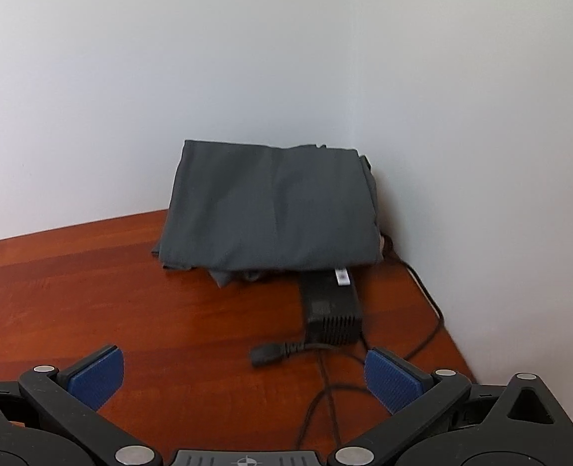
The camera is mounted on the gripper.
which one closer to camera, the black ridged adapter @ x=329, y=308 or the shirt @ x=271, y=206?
The black ridged adapter.
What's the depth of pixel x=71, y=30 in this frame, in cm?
~44.2 centimetres.
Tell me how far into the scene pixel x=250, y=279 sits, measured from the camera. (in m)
~0.450 metres.
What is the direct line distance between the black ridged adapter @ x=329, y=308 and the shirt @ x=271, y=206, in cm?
~14.2 centimetres.
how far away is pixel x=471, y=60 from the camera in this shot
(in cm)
~35.1 centimetres.
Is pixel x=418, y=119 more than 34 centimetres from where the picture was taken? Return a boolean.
True
